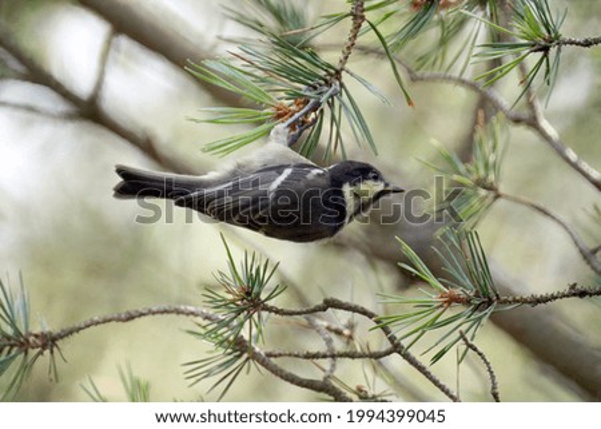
What is the maximum extent of the bare twig at 333,354?

4.9cm

what is distance of the bare twig at 333,354 to the camera

48.4cm

